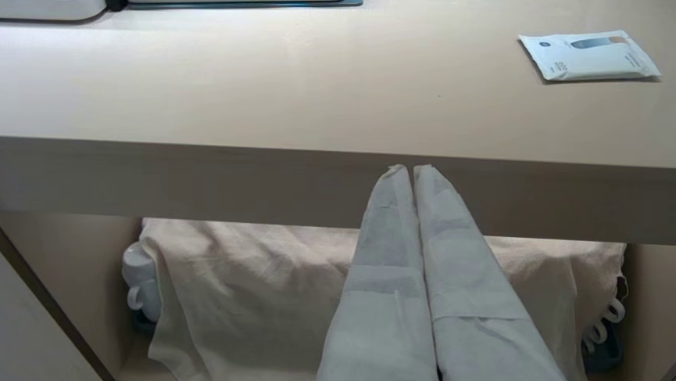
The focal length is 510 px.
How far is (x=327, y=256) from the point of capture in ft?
2.51

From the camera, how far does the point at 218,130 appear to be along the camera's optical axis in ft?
1.52

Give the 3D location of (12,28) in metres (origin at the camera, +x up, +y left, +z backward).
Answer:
(0.192, 0.388, -0.638)

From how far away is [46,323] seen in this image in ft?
2.27

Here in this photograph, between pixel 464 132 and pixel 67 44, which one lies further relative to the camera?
pixel 67 44

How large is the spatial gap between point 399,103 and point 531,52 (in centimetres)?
17.2

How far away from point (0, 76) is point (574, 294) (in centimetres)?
74.5

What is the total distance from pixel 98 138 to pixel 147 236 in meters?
0.36

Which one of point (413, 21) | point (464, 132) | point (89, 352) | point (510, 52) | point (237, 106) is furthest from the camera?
point (89, 352)

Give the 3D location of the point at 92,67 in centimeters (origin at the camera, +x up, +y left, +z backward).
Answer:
(12.9, 25.8, -55.8)

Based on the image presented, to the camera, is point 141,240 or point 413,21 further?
point 141,240

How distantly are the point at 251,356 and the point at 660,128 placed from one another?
25.83 inches

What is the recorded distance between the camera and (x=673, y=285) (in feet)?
2.09

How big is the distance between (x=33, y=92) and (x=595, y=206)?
54.7cm

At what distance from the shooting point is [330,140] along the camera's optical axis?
447mm

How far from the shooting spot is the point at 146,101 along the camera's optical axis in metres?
0.50

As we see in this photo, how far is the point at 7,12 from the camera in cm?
64.3

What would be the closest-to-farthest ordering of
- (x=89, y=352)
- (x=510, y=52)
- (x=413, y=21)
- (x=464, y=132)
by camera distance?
1. (x=464, y=132)
2. (x=510, y=52)
3. (x=413, y=21)
4. (x=89, y=352)

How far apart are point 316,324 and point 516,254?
1.043 feet

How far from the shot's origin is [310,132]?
0.46 meters

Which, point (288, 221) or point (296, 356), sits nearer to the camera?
point (288, 221)

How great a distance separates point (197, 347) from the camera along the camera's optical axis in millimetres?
822

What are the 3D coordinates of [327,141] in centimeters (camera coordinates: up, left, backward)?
(4.2, 0.9, -44.5)
